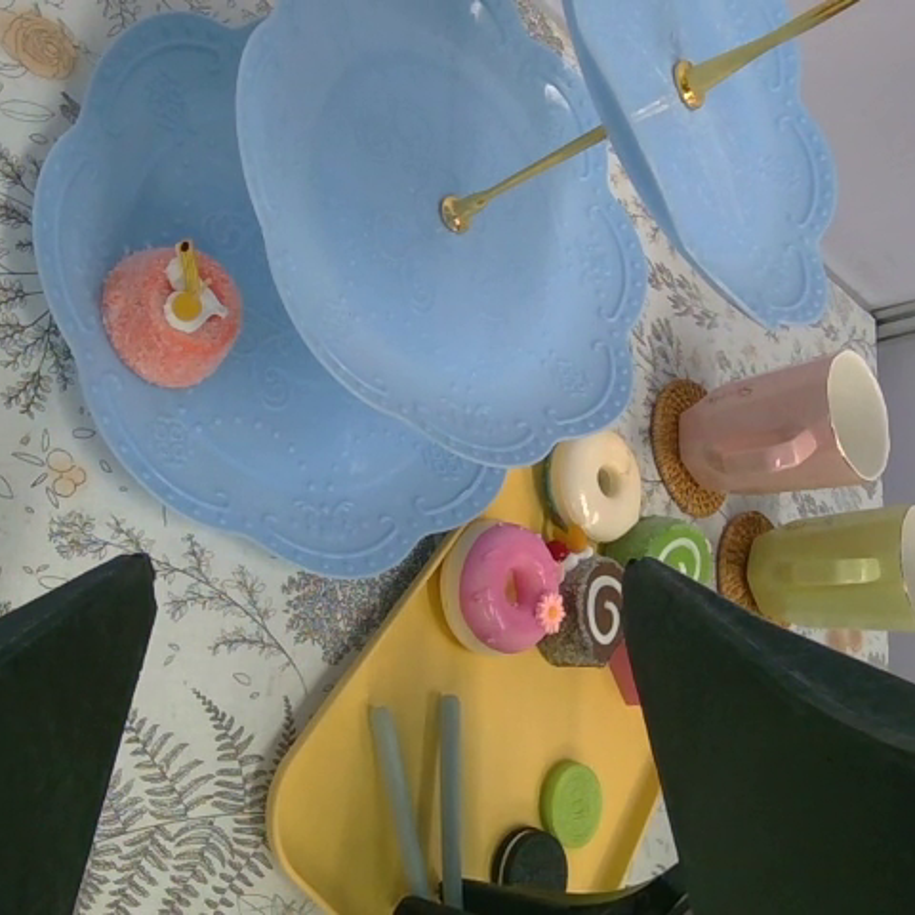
- Scanning the photo from right to left, which object comes up first: the pink mug or the black cookie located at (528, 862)?
A: the pink mug B: the black cookie
- A
- If the pink mug were pushed to the right in the image, would it end up nearer the photo's centre?
A: no B: yes
- A
- Is a small rightward camera yaw a good way to centre the tray located at (258, 448)?
A: no B: yes
- A
